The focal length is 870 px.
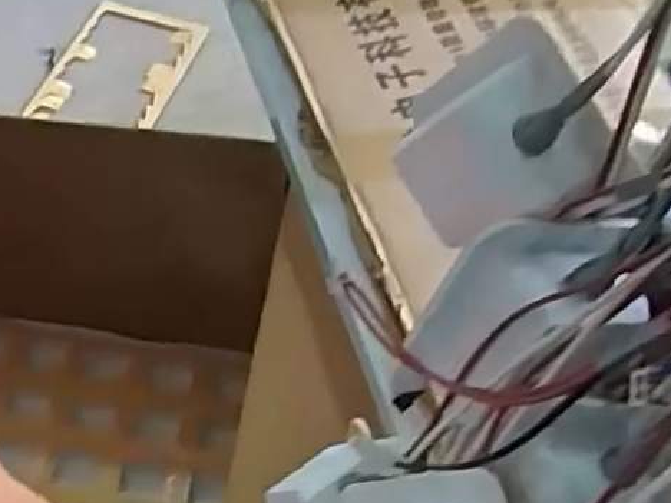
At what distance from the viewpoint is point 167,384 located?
1.063m

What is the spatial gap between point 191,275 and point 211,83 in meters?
0.520

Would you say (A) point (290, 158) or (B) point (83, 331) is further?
(B) point (83, 331)

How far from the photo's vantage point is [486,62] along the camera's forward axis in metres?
0.278

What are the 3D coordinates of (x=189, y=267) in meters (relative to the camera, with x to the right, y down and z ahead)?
(-0.167, 0.018, 0.980)

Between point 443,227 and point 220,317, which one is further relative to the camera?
point 220,317

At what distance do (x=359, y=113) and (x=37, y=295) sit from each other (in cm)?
62.9

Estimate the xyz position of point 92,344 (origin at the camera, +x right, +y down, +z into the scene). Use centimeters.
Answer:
(-31.9, 12.3, 110.9)

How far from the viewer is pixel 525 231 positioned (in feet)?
0.898

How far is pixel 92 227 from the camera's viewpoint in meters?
0.932

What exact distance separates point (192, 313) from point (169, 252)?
11.7 cm

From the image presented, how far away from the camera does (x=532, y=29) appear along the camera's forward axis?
27.2 cm

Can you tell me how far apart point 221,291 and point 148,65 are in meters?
0.595

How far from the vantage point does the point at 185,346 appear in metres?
1.083

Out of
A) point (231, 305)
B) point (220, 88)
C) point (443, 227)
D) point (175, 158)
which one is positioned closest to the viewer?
point (443, 227)

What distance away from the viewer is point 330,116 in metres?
0.583

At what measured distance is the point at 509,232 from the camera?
0.896 feet

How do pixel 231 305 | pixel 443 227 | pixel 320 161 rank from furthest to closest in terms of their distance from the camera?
pixel 231 305, pixel 320 161, pixel 443 227

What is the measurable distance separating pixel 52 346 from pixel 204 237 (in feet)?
1.105

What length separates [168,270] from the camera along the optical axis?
989 mm

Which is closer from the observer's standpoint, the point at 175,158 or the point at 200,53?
the point at 175,158

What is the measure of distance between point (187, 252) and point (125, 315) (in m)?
0.169

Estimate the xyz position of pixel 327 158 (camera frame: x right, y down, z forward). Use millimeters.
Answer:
(-7, -60, 571)
